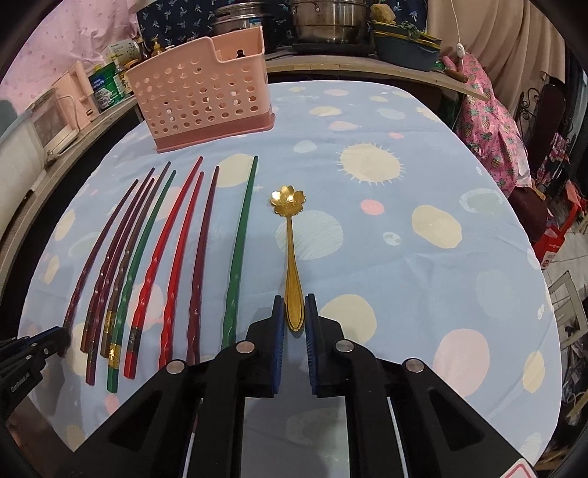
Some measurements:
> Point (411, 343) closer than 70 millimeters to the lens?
no
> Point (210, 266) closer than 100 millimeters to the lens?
no
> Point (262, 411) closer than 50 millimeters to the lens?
no
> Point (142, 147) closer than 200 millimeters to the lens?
no
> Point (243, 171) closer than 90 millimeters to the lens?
no
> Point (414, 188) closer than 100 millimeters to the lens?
no
